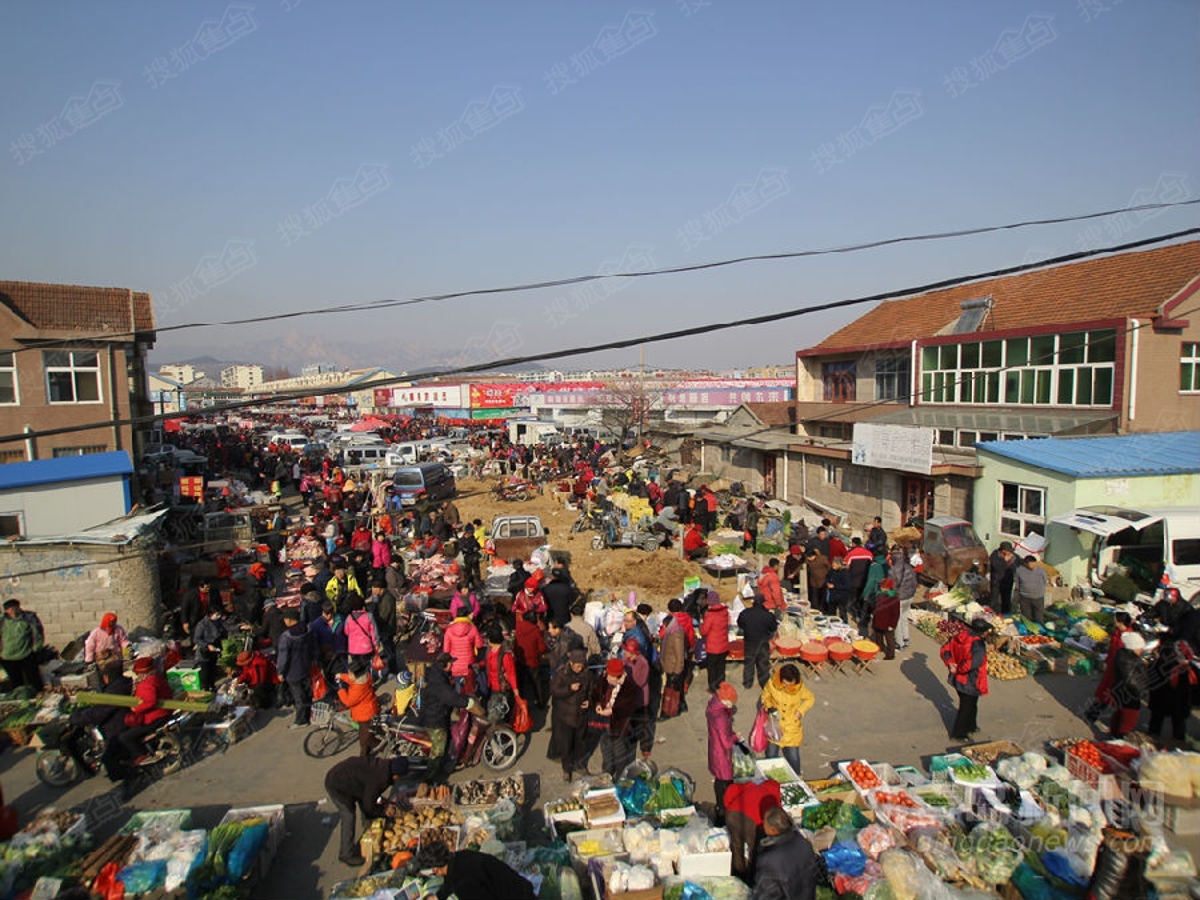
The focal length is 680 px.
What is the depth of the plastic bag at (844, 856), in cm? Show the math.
Opposite edges: (823, 857), (867, 858)
Actual span ≈ 35.5 cm
Span in pixels = √((867 − 823)² + (858 − 857)²) = 44 px
Depth = focal length × actual span ÷ span in pixels = 680 × 35.5 ÷ 44 = 548.6 cm
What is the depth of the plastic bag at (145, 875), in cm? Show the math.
Opposite edges: (118, 878), (166, 863)
Actual span ≈ 40.3 cm
Span in pixels = √((166 − 118)² + (878 − 863)²) = 50 px
Depth = focal length × actual span ÷ span in pixels = 680 × 40.3 ÷ 50 = 548.1 cm
